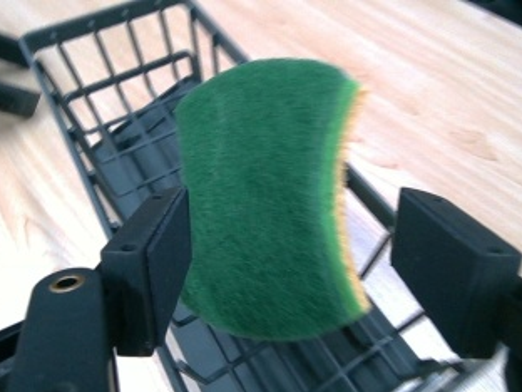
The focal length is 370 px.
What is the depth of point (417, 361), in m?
0.158
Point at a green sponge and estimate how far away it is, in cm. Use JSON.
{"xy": [268, 193], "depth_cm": 12.5}
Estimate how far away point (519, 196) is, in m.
0.255
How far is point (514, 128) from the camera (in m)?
0.290
